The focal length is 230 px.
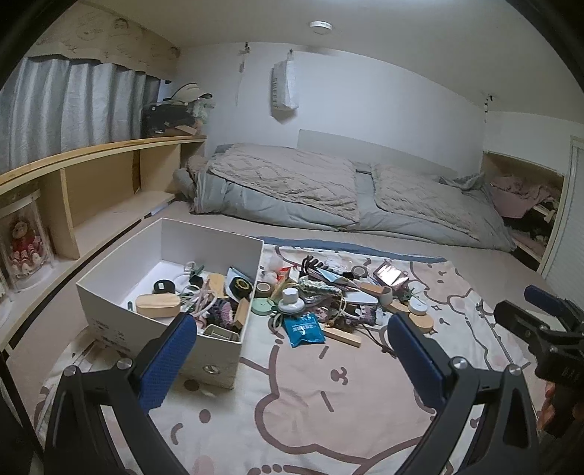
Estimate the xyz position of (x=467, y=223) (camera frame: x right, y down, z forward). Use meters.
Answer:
(0.964, -0.090, 0.983)

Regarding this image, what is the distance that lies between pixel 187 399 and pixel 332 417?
0.677 ft

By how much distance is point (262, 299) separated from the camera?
1.574ft

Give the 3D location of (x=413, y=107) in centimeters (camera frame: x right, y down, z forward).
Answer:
(77.9, -84.9, 114.5)

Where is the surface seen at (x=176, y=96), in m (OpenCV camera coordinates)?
(-0.625, -0.779, 0.958)

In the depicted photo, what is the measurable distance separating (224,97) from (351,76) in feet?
2.516

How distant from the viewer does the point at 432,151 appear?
4.128ft

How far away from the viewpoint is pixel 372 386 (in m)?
0.295

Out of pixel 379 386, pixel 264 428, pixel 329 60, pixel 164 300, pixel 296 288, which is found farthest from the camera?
pixel 329 60

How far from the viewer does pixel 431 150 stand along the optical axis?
1258 millimetres

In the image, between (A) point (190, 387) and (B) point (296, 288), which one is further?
(B) point (296, 288)

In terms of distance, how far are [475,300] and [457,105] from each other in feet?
4.593

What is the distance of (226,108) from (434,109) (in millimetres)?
1349

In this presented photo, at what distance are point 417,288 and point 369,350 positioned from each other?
31.7 centimetres

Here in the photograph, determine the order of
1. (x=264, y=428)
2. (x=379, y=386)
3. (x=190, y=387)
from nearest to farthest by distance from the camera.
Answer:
(x=264, y=428)
(x=190, y=387)
(x=379, y=386)

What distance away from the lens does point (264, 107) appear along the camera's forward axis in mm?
1186

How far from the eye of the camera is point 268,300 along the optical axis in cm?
47.8

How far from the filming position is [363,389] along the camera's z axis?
0.291 metres

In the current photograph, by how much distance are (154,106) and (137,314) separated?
1.226 meters

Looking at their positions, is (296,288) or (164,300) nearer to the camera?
(164,300)

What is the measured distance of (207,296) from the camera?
405 mm

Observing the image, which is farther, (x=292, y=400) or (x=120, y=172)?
(x=120, y=172)

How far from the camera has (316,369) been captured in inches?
12.93
